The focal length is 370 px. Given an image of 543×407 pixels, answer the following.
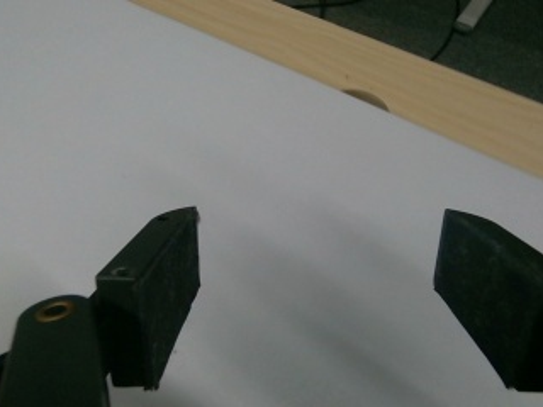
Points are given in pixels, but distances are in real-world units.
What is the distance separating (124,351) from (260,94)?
210 mm

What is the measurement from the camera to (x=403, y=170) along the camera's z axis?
0.718 feet

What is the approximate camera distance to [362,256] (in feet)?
0.63

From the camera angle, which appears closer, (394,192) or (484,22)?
(394,192)

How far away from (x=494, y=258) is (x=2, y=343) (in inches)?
8.18

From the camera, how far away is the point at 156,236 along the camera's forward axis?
0.09 metres

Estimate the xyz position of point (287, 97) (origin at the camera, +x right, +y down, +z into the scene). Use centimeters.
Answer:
(1.1, -7.2, 25.1)

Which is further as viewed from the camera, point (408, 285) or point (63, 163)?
point (63, 163)

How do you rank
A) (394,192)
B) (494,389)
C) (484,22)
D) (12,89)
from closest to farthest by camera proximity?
(494,389), (394,192), (12,89), (484,22)

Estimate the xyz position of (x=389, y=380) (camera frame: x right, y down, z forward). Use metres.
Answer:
(0.053, 0.080, 0.164)

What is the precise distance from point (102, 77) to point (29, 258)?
0.453 ft

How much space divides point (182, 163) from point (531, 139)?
241mm

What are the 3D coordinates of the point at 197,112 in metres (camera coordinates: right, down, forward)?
(-0.049, -0.060, 0.246)

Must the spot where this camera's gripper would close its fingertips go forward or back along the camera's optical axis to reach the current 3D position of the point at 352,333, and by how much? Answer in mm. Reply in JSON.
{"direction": "forward", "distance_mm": 62}

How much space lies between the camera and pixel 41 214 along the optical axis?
0.691 feet

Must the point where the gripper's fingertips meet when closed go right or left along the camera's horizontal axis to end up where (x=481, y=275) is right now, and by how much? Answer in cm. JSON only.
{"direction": "right", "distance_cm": 3.6}

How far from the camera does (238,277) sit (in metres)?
0.19

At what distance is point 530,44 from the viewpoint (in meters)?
1.32

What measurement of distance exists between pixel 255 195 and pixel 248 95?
8.0 centimetres

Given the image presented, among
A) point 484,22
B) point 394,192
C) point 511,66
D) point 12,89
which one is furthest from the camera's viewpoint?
point 484,22

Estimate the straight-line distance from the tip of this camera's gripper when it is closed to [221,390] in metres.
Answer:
0.10

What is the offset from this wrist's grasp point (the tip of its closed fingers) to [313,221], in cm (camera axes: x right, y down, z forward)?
(1.1, 0.3, 9.2)

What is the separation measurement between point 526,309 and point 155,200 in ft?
0.61

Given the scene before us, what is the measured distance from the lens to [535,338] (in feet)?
0.23

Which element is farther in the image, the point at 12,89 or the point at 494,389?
the point at 12,89

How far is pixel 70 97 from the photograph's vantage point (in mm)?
256

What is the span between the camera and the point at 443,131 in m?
0.26
